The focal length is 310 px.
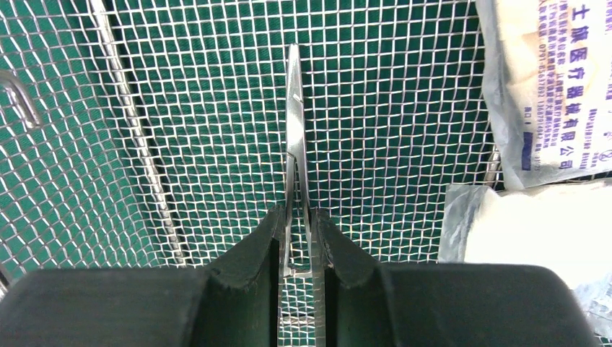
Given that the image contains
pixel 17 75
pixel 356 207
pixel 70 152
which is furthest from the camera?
pixel 356 207

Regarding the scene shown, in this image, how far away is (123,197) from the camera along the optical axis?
0.148 m

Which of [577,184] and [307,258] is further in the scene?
[307,258]

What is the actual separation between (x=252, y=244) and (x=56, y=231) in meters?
0.080

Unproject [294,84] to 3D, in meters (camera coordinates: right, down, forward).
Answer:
(-0.004, -0.034, 0.122)

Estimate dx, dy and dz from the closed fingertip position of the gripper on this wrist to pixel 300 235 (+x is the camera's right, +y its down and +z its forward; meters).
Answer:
(0.001, 0.013, 0.010)

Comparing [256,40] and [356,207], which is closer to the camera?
[256,40]

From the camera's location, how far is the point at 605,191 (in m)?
0.125

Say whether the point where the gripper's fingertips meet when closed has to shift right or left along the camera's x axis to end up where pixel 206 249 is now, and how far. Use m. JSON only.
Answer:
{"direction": "left", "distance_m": 0.050}

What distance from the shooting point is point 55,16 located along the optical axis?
0.362 feet

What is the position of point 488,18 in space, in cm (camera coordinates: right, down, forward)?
(5.7, -4.8, 9.5)

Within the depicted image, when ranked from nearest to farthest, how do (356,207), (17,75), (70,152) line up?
(17,75)
(70,152)
(356,207)

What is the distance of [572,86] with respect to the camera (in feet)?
0.323

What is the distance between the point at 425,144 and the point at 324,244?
6.9cm

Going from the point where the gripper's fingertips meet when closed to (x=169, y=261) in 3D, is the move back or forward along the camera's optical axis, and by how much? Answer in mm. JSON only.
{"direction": "forward", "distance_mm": 24}

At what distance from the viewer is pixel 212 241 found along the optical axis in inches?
6.61

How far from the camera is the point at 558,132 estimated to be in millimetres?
109

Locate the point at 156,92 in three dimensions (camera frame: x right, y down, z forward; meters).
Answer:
(-0.060, -0.033, 0.127)

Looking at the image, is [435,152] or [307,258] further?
[307,258]

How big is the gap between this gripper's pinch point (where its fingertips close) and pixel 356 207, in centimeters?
2.9

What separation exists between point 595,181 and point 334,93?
0.367ft

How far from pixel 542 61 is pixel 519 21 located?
0.015 meters

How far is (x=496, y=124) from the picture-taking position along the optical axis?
116mm

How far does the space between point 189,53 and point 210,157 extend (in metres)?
0.046

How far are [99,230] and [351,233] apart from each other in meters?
0.116

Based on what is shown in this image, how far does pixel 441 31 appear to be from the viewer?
11.1cm

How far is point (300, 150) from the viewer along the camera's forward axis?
135mm
